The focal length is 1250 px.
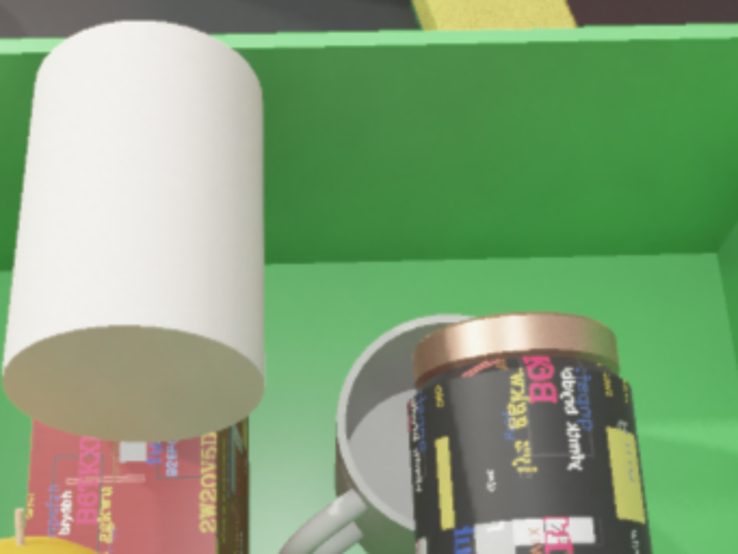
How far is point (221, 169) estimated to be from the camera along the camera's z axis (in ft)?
1.186

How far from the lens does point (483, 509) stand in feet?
1.216

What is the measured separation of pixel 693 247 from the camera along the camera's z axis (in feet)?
1.856

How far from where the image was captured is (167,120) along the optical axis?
14.14 inches

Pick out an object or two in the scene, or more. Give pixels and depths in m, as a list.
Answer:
- mug (141,239): 0.336 m
- jar (535,552): 0.362 m

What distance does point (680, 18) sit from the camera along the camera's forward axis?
63.0 centimetres

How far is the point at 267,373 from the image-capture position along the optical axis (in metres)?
0.540

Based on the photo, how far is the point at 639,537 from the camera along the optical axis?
37.8cm
